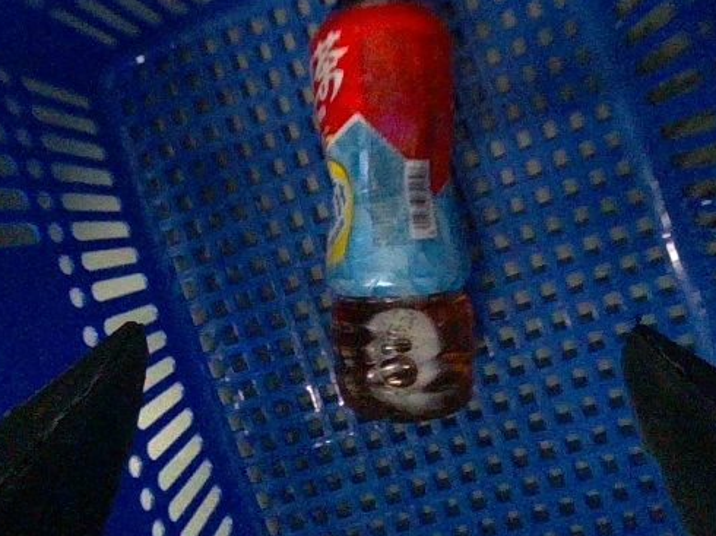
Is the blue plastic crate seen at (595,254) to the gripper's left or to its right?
Right, as far as I can tell.

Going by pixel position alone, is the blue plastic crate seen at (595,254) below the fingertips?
No.

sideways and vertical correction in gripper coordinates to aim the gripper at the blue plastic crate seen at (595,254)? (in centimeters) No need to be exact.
It's 12 centimeters to the right and 9 centimeters down.

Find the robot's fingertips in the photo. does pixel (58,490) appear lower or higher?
Pixel (58,490) is lower in the photo.

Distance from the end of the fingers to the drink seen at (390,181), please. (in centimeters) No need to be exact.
Roughly 15 centimeters.

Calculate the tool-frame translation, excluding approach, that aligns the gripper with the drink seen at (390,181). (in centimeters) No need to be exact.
The in-plane displacement from the gripper axis to the drink seen at (390,181) amounts to 2 centimeters to the right and 4 centimeters down.

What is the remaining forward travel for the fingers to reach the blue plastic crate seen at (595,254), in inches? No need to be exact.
7 inches.

